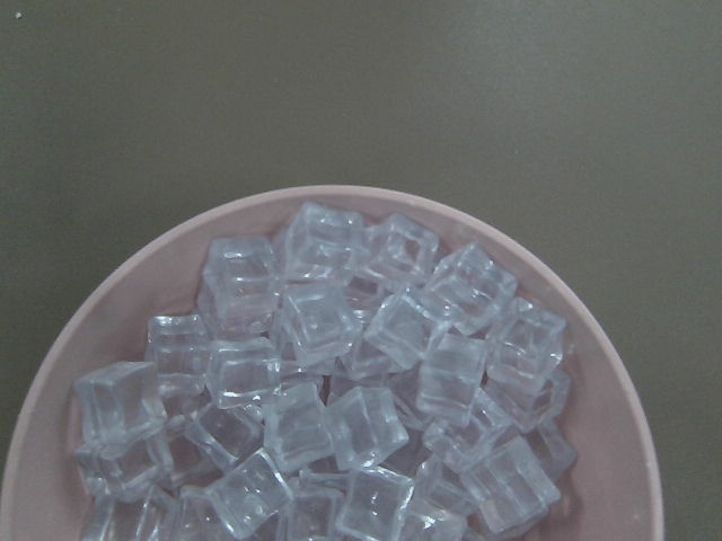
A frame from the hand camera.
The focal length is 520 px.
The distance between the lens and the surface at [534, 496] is 18.9cm.
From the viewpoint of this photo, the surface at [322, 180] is 27.9cm away.
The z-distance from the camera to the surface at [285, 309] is 19.7cm.
